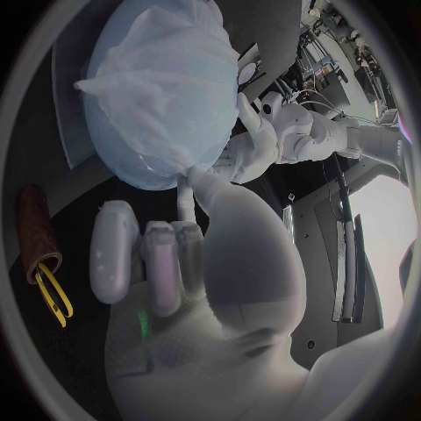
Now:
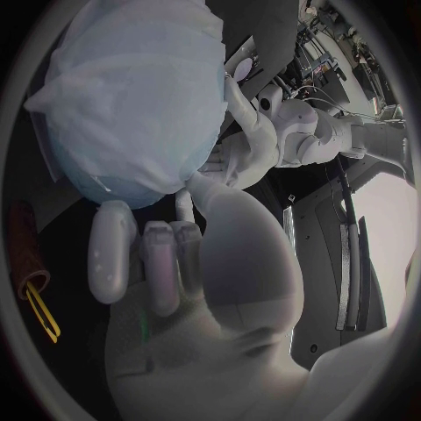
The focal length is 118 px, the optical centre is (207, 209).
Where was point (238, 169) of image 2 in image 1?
[244, 164]
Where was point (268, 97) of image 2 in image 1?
[270, 103]
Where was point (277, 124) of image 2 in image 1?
[277, 127]
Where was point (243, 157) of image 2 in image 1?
[248, 154]
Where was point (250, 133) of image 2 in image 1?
[254, 135]
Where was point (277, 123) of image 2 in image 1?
[277, 125]
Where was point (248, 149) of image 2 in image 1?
[252, 147]
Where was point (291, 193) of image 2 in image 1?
[291, 192]
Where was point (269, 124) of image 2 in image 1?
[270, 127]
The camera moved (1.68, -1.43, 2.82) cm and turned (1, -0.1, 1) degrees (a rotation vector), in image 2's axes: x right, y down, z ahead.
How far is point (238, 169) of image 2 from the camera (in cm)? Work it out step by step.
In image 1: (244, 164)
Lens distortion: too large to triangulate
Depth ≈ 19.6 cm
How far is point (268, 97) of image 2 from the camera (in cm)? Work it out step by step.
In image 1: (270, 103)
Lens distortion: too large to triangulate
Depth ≈ 14.1 cm
